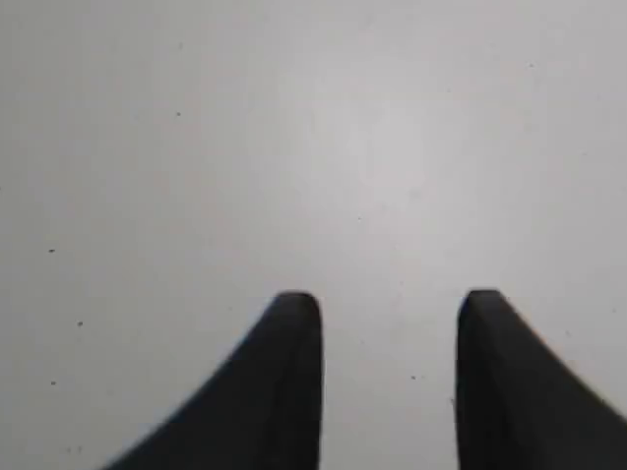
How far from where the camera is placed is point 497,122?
298 mm

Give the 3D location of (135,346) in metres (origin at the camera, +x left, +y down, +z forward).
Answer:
(0.051, 0.032, 0.265)

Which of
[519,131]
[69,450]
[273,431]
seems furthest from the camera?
[519,131]

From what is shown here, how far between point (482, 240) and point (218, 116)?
3.75 inches

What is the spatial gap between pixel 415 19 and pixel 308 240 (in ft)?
0.280

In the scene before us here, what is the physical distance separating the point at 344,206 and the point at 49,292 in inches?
3.55

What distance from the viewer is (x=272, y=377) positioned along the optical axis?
0.307ft

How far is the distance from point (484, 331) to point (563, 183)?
0.210 metres

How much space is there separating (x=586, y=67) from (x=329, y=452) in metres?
0.159

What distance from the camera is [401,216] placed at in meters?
0.287

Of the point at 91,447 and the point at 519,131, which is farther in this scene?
the point at 519,131

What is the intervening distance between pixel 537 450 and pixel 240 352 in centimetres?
3.5

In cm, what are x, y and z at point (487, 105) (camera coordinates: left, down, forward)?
(-6.0, -4.4, 29.8)

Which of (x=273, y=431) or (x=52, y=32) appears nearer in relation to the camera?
(x=273, y=431)

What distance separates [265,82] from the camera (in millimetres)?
282

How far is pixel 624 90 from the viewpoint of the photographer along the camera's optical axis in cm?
31.0

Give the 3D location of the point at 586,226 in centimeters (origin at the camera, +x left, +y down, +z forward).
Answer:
(-9.4, -0.3, 30.0)

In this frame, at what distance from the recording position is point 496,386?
92 mm

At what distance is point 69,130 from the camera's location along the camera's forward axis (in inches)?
10.53

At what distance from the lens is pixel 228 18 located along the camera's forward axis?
0.925ft

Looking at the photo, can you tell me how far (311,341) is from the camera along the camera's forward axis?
0.340 ft

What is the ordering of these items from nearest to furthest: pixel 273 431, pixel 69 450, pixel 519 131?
pixel 273 431, pixel 69 450, pixel 519 131

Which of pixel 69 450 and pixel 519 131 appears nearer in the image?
pixel 69 450
